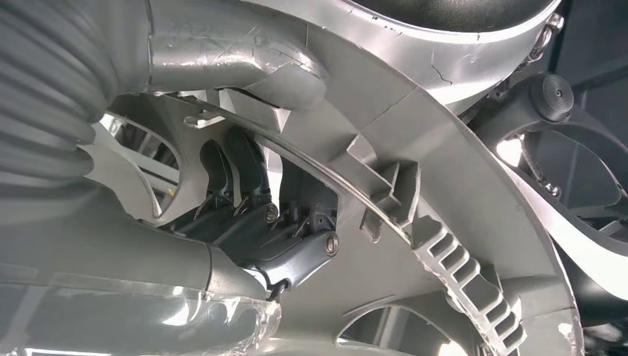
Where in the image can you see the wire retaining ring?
[355, 194]

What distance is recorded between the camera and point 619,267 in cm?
18.4
